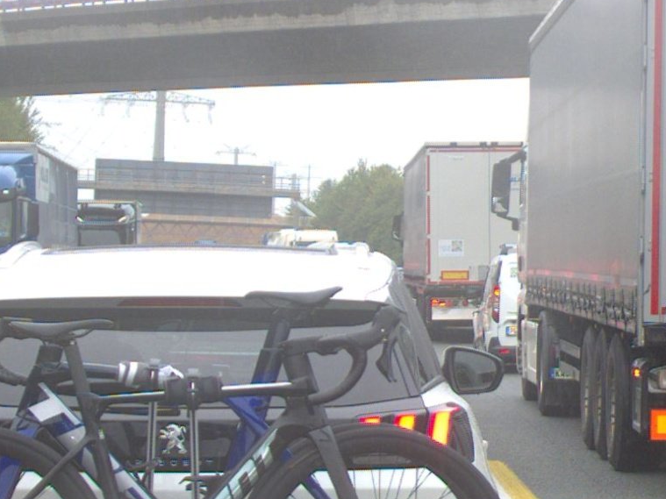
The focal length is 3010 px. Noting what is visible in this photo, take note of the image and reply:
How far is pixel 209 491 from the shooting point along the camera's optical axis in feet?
24.4

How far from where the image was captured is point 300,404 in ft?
23.8

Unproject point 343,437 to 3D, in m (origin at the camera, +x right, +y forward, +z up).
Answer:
(0.02, 7.23, -0.45)

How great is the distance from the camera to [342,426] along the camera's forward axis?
23.6 feet

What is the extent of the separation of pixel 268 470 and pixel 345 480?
0.25 metres

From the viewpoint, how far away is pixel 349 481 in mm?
7179

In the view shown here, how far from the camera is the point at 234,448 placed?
7432mm

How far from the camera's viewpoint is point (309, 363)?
23.5 ft

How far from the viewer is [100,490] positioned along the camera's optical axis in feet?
24.2

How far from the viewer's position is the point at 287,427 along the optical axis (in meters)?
7.25

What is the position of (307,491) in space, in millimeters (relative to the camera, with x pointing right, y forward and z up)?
(-61, 7152, -573)

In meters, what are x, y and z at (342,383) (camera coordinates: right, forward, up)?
(0.02, 7.25, -0.32)

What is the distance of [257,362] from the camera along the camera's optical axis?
7201 mm
